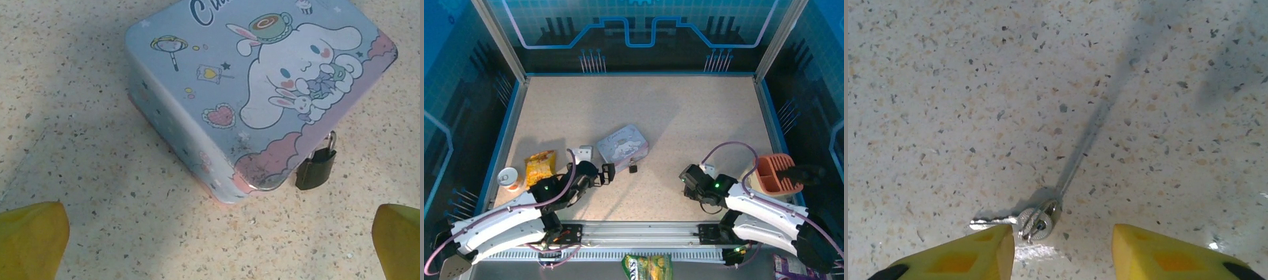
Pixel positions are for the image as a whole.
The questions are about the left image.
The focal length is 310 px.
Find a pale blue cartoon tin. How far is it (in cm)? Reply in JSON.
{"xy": [262, 68], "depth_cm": 19.9}
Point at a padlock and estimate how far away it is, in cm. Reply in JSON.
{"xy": [315, 167], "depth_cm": 23.3}
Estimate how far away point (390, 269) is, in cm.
8.5
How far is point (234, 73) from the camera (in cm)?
19.2
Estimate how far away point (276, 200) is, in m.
0.241
